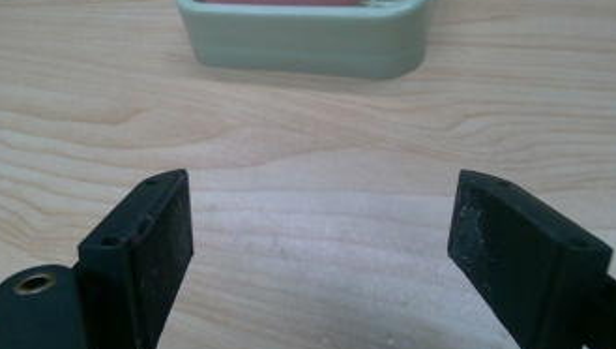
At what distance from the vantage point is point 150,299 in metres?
0.076

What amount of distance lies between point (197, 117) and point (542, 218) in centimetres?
15.5

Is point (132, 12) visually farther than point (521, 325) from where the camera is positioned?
Yes

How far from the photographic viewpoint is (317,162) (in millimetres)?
169

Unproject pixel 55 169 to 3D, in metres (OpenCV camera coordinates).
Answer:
(-0.120, -0.002, 0.186)

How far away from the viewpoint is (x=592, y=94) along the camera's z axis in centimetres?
17.2

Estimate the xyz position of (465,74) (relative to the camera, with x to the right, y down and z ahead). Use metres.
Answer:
(0.071, -0.045, 0.188)

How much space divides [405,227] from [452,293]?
0.027 metres

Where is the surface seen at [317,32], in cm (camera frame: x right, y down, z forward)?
(0.4, -6.2, 18.1)

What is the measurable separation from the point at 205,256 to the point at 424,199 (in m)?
0.085

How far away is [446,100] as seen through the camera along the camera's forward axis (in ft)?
0.591

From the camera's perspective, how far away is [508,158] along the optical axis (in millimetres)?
160

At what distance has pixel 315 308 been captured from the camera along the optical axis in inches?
5.31

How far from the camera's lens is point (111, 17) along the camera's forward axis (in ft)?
0.847

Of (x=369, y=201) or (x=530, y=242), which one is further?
(x=369, y=201)

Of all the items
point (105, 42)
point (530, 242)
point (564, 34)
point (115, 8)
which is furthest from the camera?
point (115, 8)

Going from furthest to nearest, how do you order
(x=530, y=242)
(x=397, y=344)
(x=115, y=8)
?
(x=115, y=8)
(x=397, y=344)
(x=530, y=242)

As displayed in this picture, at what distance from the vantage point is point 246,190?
165 mm

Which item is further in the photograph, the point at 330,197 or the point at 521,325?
the point at 330,197

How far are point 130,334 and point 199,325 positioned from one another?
69mm

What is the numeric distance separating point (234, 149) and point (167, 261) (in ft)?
0.319

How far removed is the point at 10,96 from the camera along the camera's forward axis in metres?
0.224

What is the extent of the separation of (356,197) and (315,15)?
81 millimetres
